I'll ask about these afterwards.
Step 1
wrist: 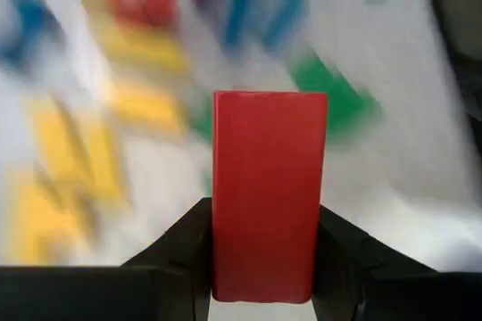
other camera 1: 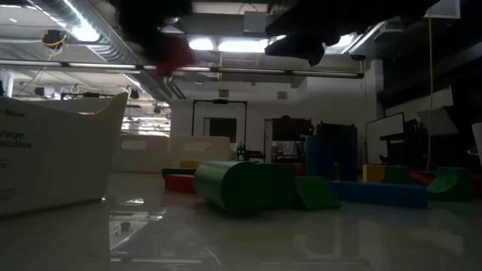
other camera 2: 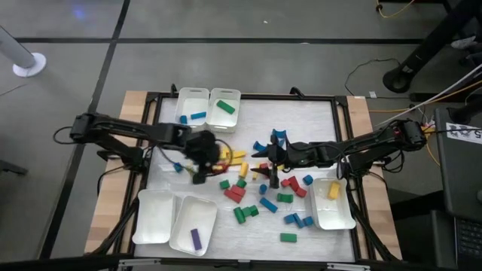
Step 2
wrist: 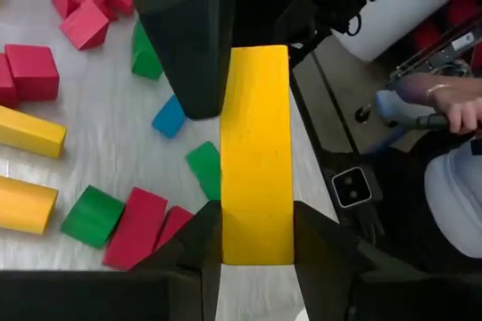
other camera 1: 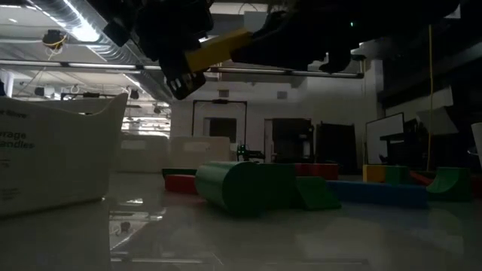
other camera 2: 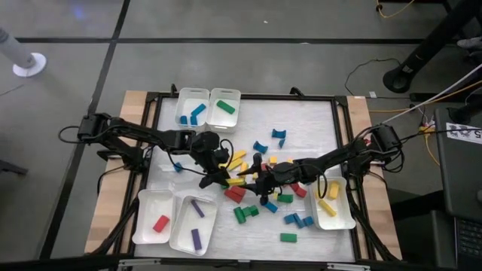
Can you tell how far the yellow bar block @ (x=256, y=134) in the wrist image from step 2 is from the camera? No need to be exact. 10 cm
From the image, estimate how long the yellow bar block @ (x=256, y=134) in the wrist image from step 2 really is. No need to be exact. 7 cm
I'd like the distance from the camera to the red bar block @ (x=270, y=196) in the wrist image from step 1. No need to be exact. 8 cm
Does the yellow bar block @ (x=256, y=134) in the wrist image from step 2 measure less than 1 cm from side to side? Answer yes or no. No
